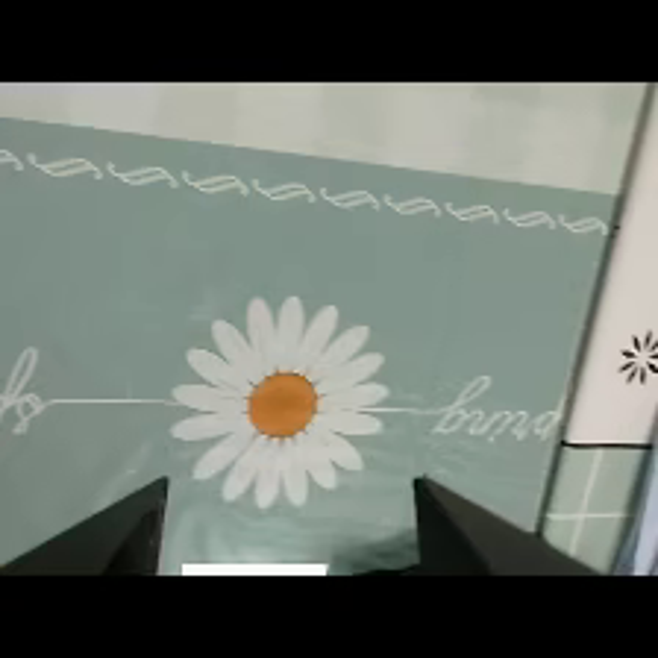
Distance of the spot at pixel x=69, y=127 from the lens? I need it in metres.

Roughly 0.316 metres.

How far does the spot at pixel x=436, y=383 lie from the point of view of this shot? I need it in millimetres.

The spot at pixel x=436, y=383 sits about 398 millimetres away.

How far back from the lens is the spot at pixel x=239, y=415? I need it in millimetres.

It's 372 millimetres away.

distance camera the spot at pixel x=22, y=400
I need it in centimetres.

Around 34.0 centimetres.

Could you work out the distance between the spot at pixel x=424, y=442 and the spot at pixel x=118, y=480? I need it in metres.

About 0.179 metres.

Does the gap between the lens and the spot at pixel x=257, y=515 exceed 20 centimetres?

Yes

